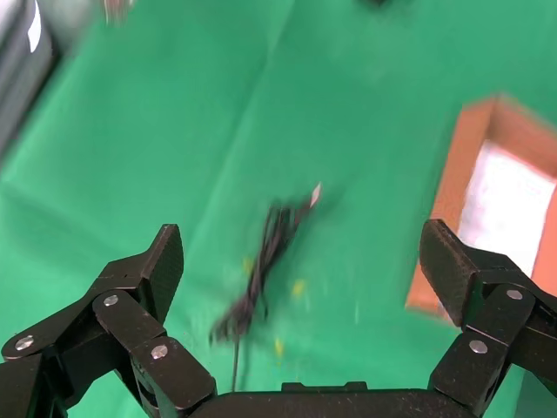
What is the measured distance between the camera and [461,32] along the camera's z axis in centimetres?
47.0

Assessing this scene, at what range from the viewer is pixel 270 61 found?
1.239ft

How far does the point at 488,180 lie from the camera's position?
46.6 cm

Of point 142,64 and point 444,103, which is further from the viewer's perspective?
point 444,103

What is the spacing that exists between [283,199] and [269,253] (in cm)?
5.4

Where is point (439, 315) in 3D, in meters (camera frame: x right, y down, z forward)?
(0.184, 0.122, 0.432)

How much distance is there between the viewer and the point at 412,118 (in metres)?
0.43

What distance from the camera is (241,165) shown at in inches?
14.19

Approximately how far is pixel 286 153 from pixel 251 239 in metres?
0.09

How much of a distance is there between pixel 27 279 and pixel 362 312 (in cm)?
30.8

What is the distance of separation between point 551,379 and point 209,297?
11.09 inches

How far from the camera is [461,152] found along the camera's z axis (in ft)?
1.45

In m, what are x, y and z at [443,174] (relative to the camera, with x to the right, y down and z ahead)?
(0.193, -0.040, 0.446)

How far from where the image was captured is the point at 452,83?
1.508 ft

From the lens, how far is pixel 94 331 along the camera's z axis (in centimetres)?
9.5

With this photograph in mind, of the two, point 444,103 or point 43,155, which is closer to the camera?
point 43,155

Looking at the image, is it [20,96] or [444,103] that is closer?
[20,96]

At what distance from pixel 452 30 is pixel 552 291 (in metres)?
0.33

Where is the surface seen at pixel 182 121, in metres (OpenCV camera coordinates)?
(-0.087, -0.079, 0.343)

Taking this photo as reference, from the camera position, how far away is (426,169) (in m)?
0.44
